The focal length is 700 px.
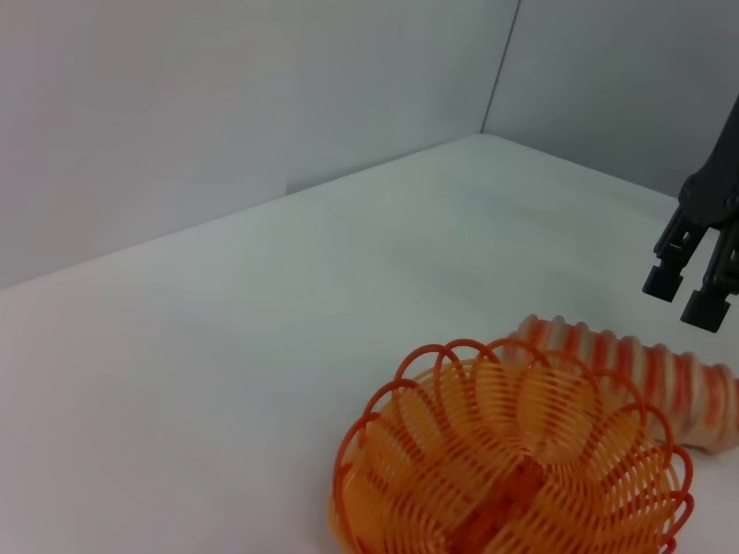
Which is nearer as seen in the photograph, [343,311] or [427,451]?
[427,451]

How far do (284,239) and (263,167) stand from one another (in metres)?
0.07

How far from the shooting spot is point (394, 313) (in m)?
0.47

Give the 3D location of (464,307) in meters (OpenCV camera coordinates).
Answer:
(0.072, 0.019, 0.489)

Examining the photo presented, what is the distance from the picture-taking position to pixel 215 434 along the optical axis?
0.34 meters

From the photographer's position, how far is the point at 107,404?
13.63 inches

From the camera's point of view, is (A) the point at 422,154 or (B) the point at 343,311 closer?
(B) the point at 343,311

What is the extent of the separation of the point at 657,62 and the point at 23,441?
71.0 centimetres

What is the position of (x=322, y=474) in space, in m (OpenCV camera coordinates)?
(-0.018, 0.091, 0.329)

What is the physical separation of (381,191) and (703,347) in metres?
0.30

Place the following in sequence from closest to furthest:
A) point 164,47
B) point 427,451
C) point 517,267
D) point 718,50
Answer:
point 427,451
point 164,47
point 517,267
point 718,50

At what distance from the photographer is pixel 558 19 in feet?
2.60

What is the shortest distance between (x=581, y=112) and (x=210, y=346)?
58.5 centimetres

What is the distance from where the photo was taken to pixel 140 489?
0.30 meters

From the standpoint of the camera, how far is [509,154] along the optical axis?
0.82 meters

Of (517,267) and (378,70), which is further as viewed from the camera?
(378,70)

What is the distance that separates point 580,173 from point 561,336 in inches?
17.43

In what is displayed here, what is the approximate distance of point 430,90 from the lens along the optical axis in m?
0.73

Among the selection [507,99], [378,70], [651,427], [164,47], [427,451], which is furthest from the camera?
[507,99]

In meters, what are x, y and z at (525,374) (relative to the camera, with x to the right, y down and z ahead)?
(0.085, 0.049, 0.365)

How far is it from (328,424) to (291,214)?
0.831 feet

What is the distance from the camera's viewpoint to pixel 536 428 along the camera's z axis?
1.196 ft

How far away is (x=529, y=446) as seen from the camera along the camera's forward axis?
0.36 metres
